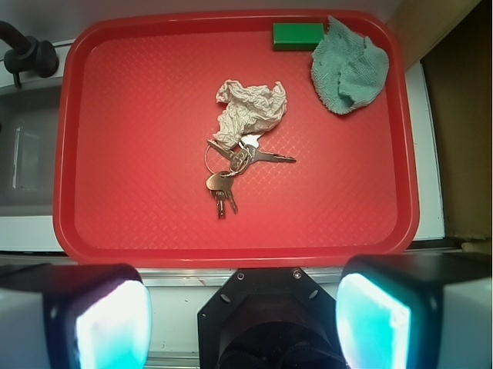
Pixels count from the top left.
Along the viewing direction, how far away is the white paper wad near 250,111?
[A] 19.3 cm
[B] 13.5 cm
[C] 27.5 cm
[C]
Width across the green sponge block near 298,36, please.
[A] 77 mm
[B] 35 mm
[B]
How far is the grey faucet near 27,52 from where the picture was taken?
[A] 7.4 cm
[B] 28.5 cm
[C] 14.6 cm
[B]
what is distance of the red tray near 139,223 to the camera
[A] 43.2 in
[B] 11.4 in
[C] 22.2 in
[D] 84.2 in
[B]
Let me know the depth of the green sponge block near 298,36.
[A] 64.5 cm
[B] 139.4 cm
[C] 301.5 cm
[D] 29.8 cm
[D]
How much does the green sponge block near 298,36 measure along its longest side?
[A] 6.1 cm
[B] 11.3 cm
[A]
